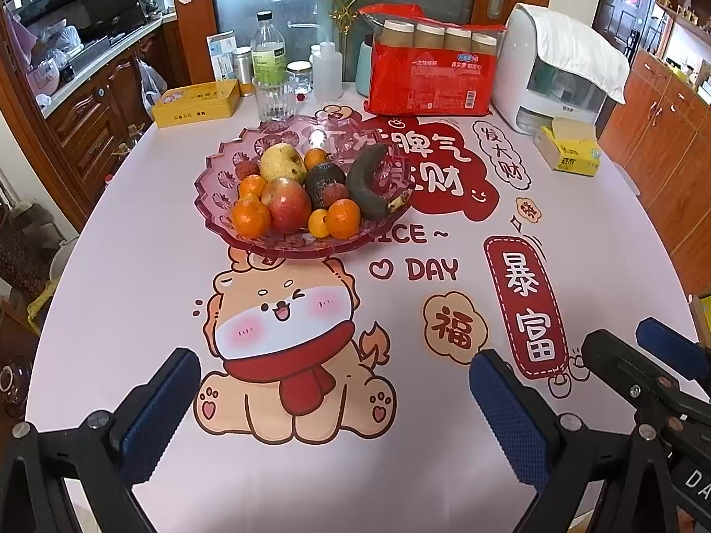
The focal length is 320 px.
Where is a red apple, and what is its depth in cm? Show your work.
Position in the image: (285, 197)
Opposite edges: (278, 178), (296, 230)
Size in the image = √((296 - 278)² + (230 - 178)²) = 55 px
True size ≈ 6.7 cm
Depth = focal length · true size / size in the image = 320 · 6.7 / 55 = 39.0 cm
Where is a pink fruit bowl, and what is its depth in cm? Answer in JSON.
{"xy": [340, 138], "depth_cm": 46.6}
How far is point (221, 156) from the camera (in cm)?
41.8
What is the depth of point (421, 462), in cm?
26.1
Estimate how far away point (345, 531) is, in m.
0.222
